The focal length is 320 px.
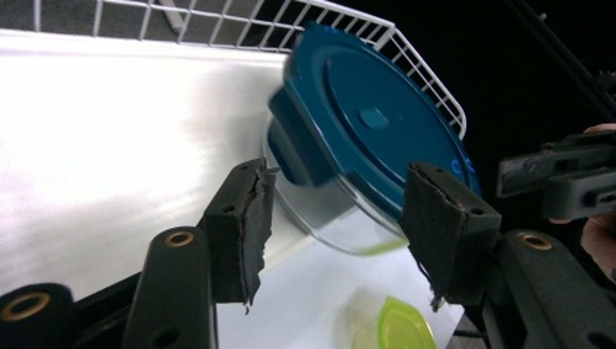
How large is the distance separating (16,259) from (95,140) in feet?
0.454

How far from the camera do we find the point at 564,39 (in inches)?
35.76

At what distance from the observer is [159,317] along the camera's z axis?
0.044 meters

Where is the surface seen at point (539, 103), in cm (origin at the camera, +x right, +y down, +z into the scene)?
(71.5, -21.9, 96.5)

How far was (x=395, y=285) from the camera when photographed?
510 mm

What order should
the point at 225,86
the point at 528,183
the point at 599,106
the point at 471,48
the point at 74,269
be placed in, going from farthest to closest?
the point at 471,48 → the point at 599,106 → the point at 225,86 → the point at 74,269 → the point at 528,183

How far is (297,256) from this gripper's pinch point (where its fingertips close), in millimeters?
330

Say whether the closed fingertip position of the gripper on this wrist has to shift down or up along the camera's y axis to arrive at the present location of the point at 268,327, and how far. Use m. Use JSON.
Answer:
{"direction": "down", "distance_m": 0.164}

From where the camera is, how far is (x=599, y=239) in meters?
0.239

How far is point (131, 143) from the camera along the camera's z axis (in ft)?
1.185

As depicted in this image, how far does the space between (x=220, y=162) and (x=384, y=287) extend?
314 mm

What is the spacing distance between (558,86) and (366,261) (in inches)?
34.44

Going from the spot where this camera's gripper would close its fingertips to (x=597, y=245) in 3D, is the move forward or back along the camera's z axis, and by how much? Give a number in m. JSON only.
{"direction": "forward", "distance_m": 0.126}

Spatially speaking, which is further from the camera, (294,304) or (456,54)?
(456,54)

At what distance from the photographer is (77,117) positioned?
0.341m

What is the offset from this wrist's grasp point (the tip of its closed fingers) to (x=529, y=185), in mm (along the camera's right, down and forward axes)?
(137, 0, 94)

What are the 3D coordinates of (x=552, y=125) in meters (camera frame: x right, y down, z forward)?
(0.747, -0.150, 0.954)

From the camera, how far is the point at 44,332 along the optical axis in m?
0.045

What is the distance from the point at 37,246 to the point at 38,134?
11.9 centimetres

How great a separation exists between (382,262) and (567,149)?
350 mm

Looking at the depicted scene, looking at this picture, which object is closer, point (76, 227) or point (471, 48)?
point (76, 227)

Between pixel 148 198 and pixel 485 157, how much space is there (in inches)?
43.17

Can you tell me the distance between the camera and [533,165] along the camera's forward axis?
0.206 meters

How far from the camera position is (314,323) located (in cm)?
38.9

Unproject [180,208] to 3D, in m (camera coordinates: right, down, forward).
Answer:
(-0.142, 0.038, 0.351)

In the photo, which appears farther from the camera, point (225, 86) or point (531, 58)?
point (531, 58)

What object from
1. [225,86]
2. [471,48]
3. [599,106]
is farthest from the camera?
[471,48]
